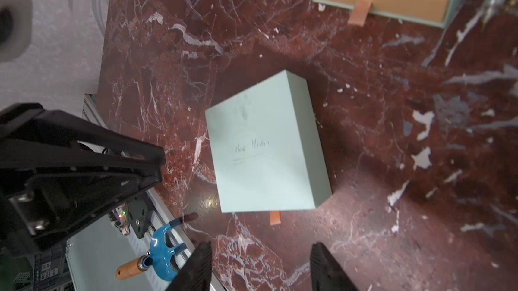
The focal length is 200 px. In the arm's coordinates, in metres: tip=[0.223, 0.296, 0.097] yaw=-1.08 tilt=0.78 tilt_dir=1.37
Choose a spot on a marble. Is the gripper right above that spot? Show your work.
Marble: pixel (435, 223)
Where the gripper would land: (326, 201)
Offset right in the image ≈ 0.067 m
Offset up in the image ≈ 0.000 m
Image right, in the arm's axes = (cos(yaw), sin(yaw)) = (cos(-1.08), sin(-1.08)) = (0.471, -0.882)
Image up, in the arm's axes = (-sin(yaw), cos(yaw)) = (0.882, 0.471)
Move = offset right × image right + offset up × image up = 0.067 × (0.471, -0.882) + 0.000 × (0.882, 0.471) = (0.032, -0.059) m
New position = tip + move = (0.223, 0.296) + (0.032, -0.059) = (0.255, 0.237) m
Distance to move = √(0.032² + (-0.059)²) = 0.067 m
Lined up (within 0.02 m)? 0.067 ≥ 0.02, so no
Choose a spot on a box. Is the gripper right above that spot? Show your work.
Box: pixel (264, 139)
Where the gripper would land: (326, 201)
Offset right in the image ≈ -0.036 m
Offset up in the image ≈ 0.048 m
Image right, in the arm's axes = (cos(yaw), sin(yaw)) = (cos(-1.08), sin(-1.08)) = (0.471, -0.882)
Image up, in the arm's axes = (-sin(yaw), cos(yaw)) = (0.882, 0.471)
Move = offset right × image right + offset up × image up = -0.036 × (0.471, -0.882) + 0.048 × (0.882, 0.471) = (0.025, 0.054) m
New position = tip + move = (0.223, 0.296) + (0.025, 0.054) = (0.248, 0.350) m
Distance to move = √(0.025² + 0.054²) = 0.060 m
Lined up (within 0.02 m)? 0.060 ≥ 0.02, so no
